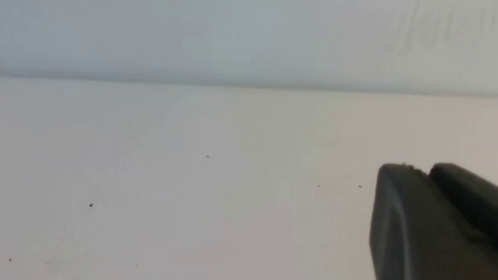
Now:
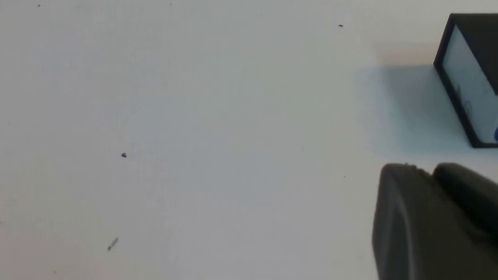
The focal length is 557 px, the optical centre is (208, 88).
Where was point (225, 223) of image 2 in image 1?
out of view
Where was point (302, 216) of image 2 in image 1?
out of view
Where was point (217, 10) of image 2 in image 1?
[183, 278]
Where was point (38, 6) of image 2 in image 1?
[12, 263]
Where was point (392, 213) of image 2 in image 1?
on the gripper
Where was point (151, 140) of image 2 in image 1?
out of view
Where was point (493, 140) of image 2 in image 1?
out of view
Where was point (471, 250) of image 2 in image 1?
on the gripper
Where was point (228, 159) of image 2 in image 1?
out of view
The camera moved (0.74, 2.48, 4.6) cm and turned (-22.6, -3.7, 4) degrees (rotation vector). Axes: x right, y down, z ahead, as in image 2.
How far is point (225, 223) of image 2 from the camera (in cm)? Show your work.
Match in image 1: out of view, so can't triangulate
Estimated depth ≈ 26.4 cm
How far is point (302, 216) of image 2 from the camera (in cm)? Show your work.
Match in image 1: out of view, so can't triangulate
Estimated depth ≈ 26.4 cm
